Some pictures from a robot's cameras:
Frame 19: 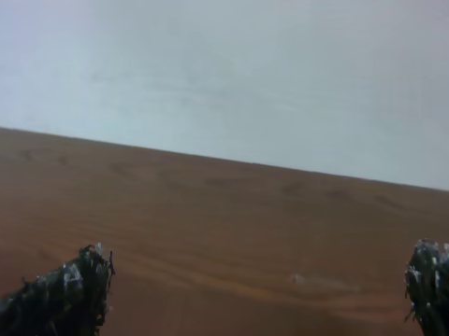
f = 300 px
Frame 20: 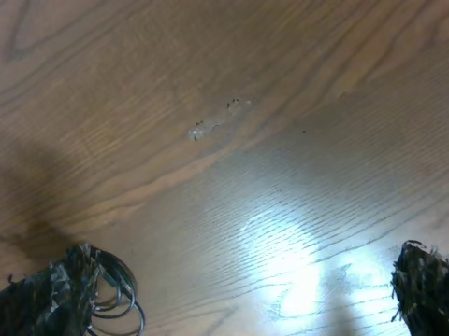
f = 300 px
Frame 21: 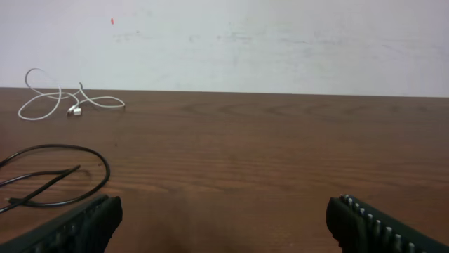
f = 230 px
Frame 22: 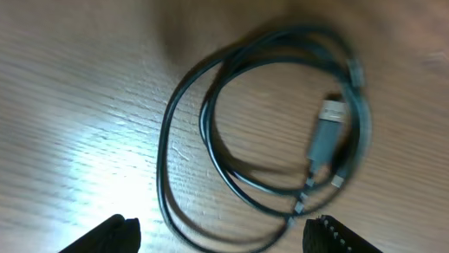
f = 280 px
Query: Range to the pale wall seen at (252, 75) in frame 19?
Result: About 0.570 meters.
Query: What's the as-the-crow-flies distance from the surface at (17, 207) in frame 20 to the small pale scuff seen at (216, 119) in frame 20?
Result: The distance is about 0.322 meters.
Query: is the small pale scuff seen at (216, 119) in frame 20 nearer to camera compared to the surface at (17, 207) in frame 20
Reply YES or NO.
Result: YES
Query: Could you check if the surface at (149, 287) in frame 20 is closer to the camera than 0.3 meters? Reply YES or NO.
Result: NO
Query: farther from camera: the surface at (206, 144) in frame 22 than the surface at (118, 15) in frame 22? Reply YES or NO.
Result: YES
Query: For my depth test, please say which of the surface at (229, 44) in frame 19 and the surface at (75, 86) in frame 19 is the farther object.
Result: Farther: the surface at (75, 86) in frame 19
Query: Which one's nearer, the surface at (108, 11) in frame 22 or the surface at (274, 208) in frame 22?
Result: The surface at (108, 11) in frame 22.
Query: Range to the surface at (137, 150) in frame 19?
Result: I'd estimate 0.670 meters.
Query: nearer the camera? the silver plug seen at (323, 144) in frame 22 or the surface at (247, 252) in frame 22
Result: The silver plug seen at (323, 144) in frame 22, I think.
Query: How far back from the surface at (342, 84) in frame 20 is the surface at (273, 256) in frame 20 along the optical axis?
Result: Roughly 0.069 meters.
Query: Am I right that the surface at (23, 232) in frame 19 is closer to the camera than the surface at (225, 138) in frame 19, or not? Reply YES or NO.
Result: YES
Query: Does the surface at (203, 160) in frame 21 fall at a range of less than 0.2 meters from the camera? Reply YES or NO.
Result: NO
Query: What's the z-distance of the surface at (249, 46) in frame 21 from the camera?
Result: About 0.565 meters from the camera.
